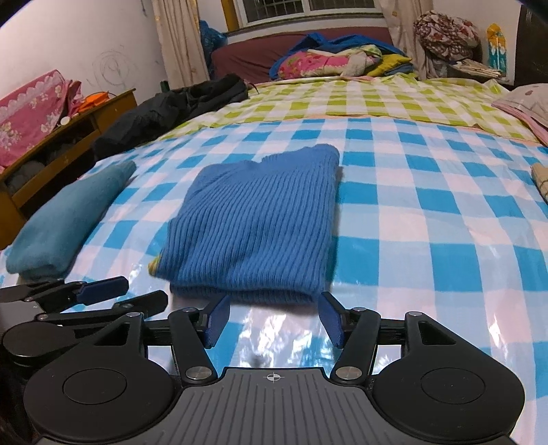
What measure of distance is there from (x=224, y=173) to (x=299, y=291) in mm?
195

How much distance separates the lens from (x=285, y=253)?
0.687 feet

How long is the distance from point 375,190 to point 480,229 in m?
0.148

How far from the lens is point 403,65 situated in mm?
1287

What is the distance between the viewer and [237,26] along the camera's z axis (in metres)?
1.797

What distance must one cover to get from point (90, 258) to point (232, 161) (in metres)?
0.306

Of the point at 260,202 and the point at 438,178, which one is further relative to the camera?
the point at 438,178

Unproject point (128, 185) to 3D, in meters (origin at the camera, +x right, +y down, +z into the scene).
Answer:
(-0.327, -0.115, 0.498)

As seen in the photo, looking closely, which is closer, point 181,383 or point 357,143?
point 181,383

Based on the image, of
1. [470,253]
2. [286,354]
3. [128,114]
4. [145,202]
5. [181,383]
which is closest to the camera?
[181,383]

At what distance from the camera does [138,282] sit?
0.269 m

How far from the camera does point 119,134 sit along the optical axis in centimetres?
75.2

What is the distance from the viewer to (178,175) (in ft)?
1.505

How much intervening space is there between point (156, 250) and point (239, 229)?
13.9 centimetres

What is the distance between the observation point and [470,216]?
24.5 cm

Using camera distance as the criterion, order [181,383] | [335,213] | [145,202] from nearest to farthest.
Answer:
[181,383]
[335,213]
[145,202]

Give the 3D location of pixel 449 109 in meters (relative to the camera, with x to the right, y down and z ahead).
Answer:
(0.512, -0.373, 0.546)

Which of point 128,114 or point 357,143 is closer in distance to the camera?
point 357,143

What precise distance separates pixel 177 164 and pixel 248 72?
1877 millimetres

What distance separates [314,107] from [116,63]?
198.8cm

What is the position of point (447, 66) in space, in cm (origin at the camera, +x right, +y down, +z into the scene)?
(123.7, -122.2, 120.4)

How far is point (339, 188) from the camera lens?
329mm

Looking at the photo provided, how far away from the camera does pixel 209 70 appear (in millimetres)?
1978
